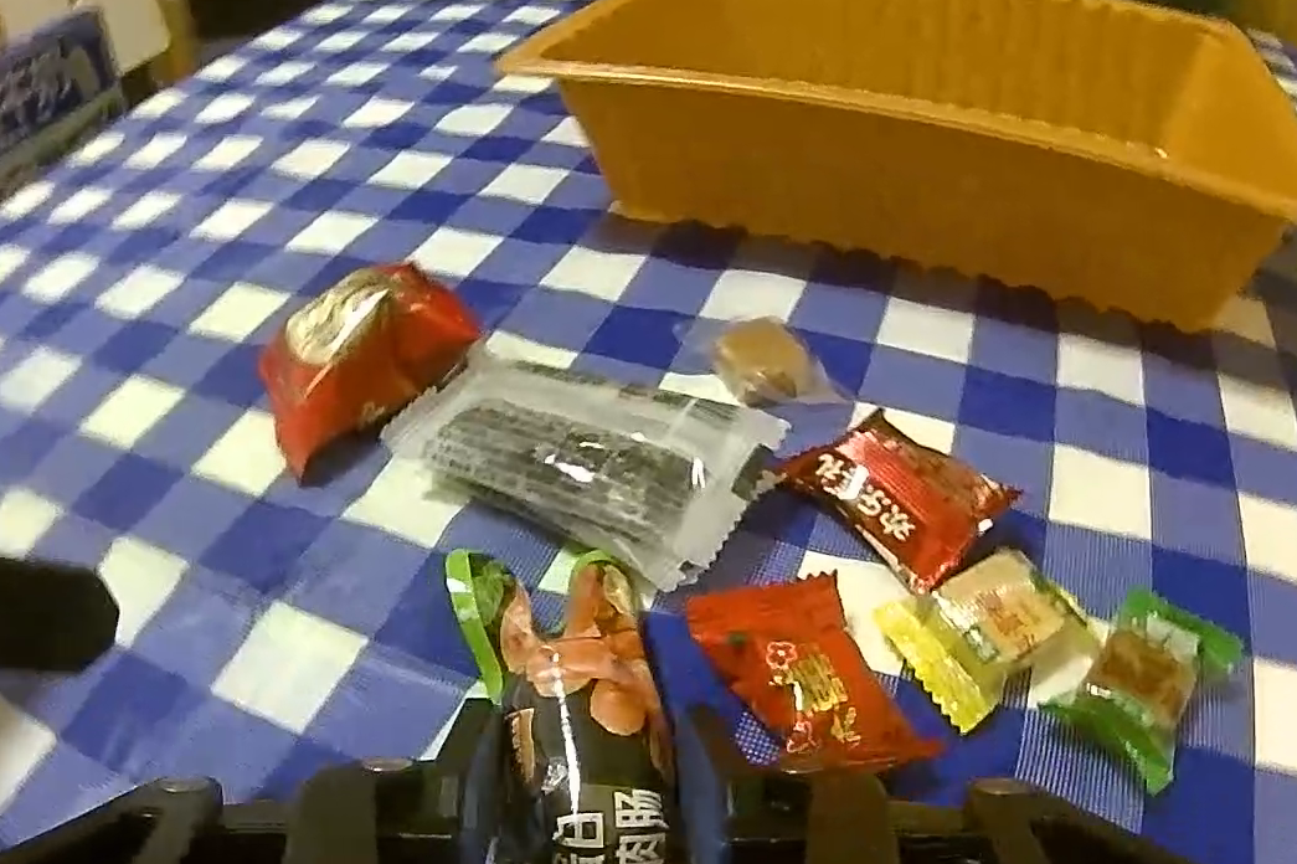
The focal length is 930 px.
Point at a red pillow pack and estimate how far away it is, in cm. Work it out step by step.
Pixel: (361, 364)
Opposite edges: (273, 414), (455, 292)
Span in the image = sqrt((455 - 273)^2 + (414 - 292)^2) = 219 px
Physical span ≈ 6.1 cm
Depth = focal length * physical span / span in the image = 930 * 6.1 / 219 = 25.9 cm
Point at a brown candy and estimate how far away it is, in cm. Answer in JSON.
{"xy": [758, 364], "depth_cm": 24.3}
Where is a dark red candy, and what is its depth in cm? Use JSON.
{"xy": [896, 495], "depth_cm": 20.3}
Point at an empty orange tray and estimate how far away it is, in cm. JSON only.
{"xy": [940, 190], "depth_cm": 25.9}
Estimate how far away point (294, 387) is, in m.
0.24
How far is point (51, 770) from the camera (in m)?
0.18
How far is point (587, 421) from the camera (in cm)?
21.6
